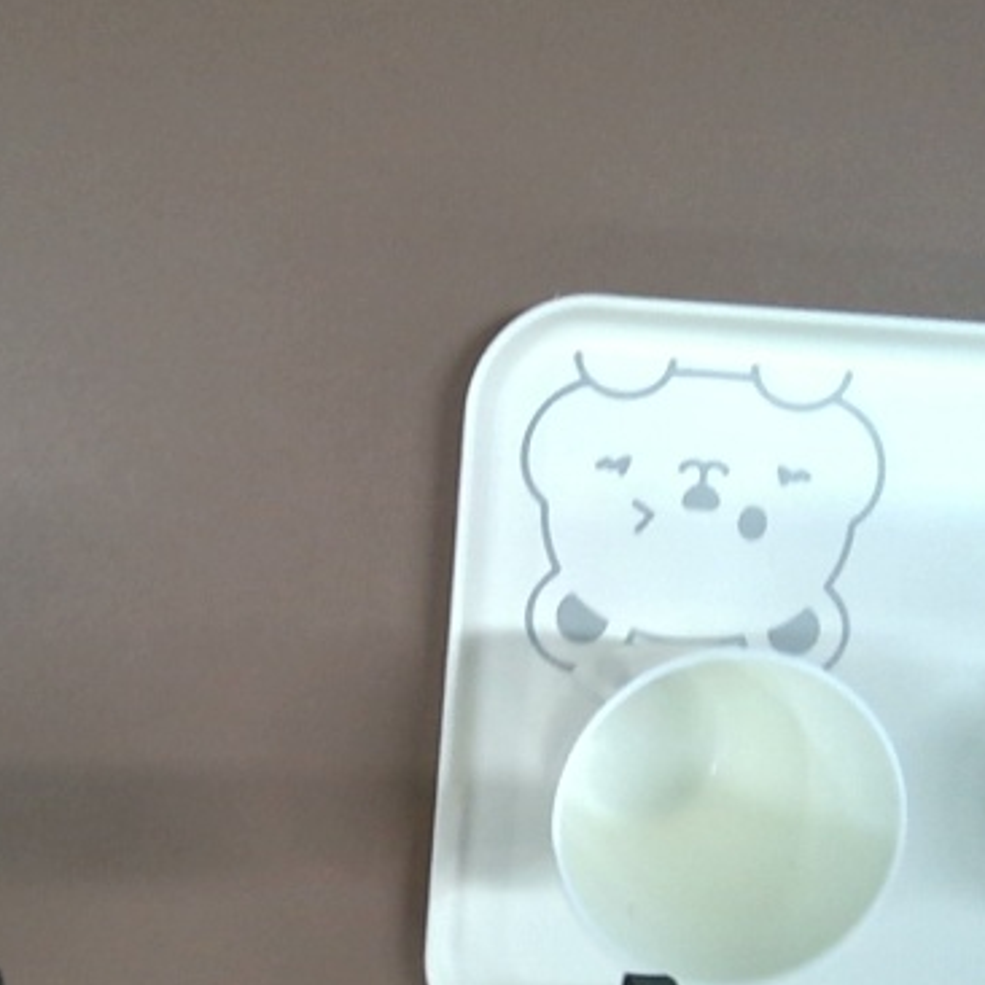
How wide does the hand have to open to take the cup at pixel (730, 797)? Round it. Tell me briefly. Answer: Probably around 4 inches.
